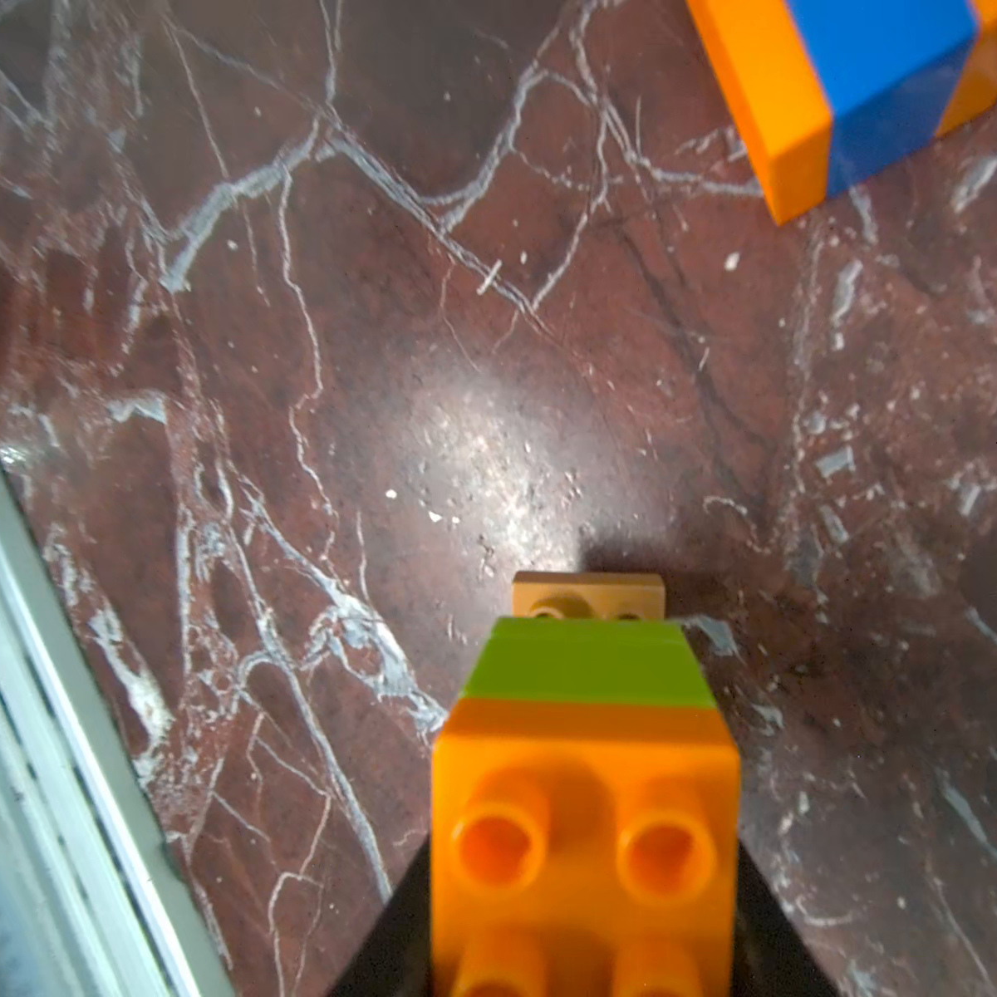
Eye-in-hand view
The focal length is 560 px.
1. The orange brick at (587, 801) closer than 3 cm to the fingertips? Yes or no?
No
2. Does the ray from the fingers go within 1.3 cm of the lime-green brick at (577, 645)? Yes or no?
No
